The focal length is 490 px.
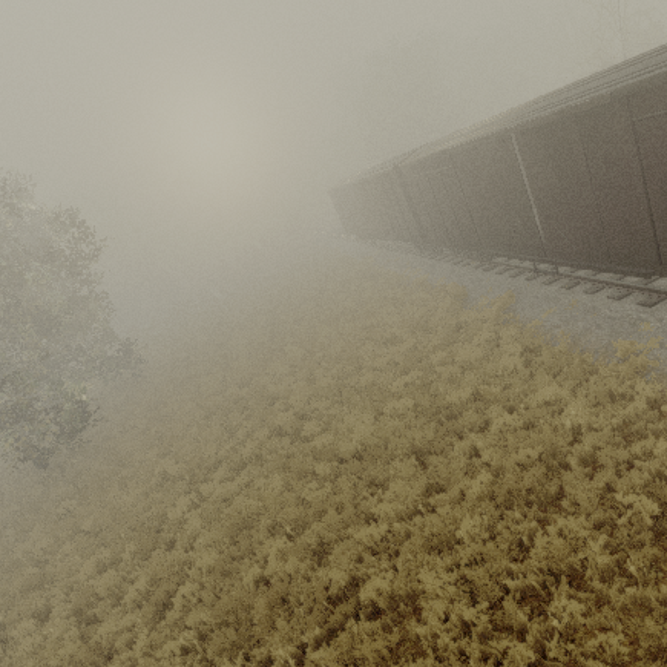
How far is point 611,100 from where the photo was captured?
8.82 metres

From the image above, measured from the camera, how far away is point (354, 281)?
29372 millimetres

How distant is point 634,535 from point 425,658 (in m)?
3.43

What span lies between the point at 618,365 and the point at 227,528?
9213mm

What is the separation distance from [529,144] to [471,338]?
17.5 ft

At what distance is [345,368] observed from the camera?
17.1 m

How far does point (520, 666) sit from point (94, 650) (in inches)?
353

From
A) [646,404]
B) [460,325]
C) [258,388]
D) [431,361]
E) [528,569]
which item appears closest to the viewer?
[528,569]

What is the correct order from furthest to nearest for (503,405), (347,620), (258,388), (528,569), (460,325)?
(258,388), (460,325), (503,405), (347,620), (528,569)

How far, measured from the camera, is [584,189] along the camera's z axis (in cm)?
1070

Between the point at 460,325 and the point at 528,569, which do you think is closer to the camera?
the point at 528,569

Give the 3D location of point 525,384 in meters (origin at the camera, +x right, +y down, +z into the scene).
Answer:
(4.68, 1.25, 11.55)

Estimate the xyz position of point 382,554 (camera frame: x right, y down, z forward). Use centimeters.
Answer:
(87, 389, 826)

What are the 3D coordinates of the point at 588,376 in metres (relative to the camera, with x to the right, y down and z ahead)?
(5.52, 0.94, 10.20)

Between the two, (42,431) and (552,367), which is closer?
(552,367)

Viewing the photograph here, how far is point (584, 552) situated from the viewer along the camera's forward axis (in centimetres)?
629

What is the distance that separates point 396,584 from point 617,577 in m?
3.20

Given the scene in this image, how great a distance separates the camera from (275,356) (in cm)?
2296

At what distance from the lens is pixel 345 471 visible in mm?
11200

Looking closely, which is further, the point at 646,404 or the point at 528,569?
the point at 646,404

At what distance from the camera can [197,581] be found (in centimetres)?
1002

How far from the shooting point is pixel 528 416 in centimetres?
966

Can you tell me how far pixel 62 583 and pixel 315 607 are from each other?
329 inches
